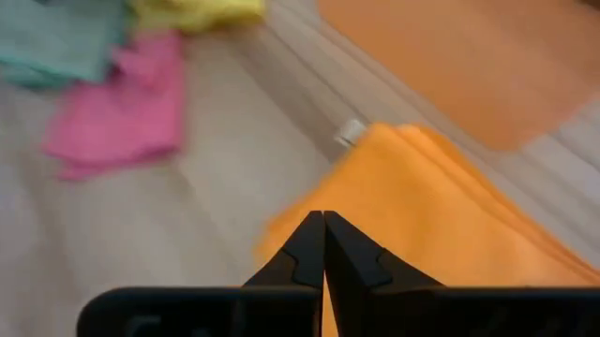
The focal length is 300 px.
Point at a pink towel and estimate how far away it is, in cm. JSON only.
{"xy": [115, 129], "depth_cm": 30.8}
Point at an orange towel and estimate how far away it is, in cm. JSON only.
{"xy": [405, 187], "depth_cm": 22.8}
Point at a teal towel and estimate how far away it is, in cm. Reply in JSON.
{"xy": [61, 34], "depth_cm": 32.2}
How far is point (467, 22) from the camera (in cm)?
29.6
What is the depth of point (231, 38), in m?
0.342
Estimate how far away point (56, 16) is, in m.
0.325
